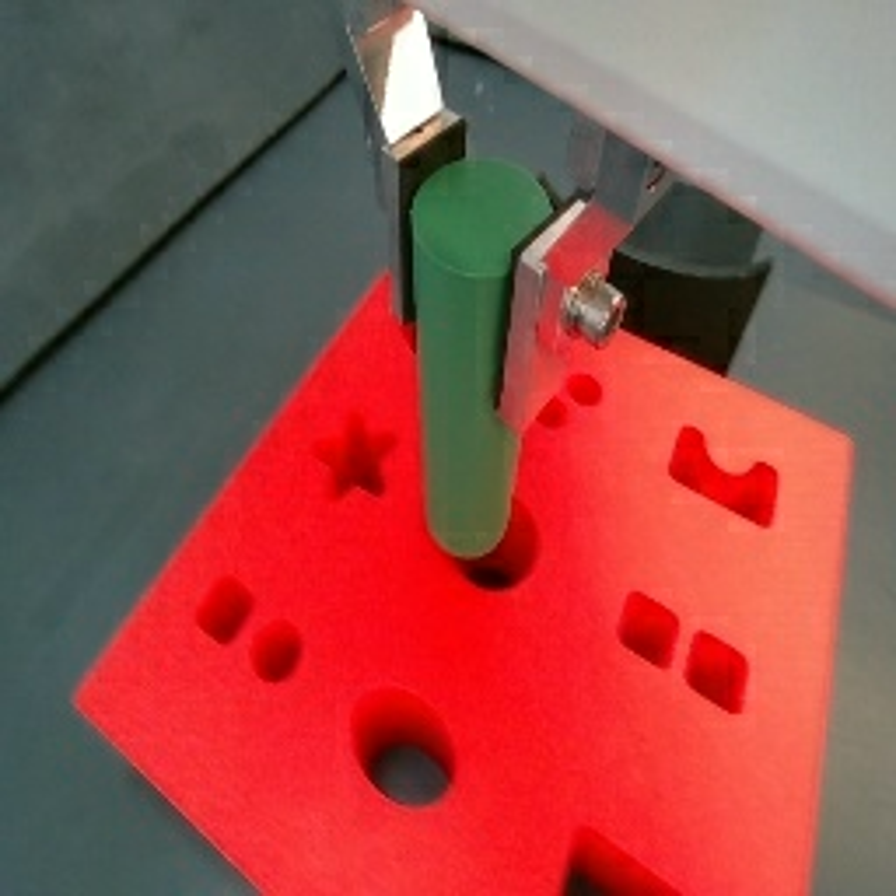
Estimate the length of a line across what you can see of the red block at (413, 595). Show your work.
Real span: about 24.7 cm
Opposite edges: (165, 570), (830, 638)
Apparent span = sqrt((830 - 165)^2 + (638 - 570)^2) = 668 px
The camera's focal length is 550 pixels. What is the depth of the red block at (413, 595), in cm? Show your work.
Depth = focal length * real span / apparent span = 550 * 24.7 / 668 = 20.3 cm
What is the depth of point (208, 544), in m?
0.217
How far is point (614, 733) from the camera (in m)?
0.181
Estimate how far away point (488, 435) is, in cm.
15.1
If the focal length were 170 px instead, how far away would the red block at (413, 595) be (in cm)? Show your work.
Depth = focal length * real span / apparent span = 170 * 24.7 / 668 = 6.3 cm
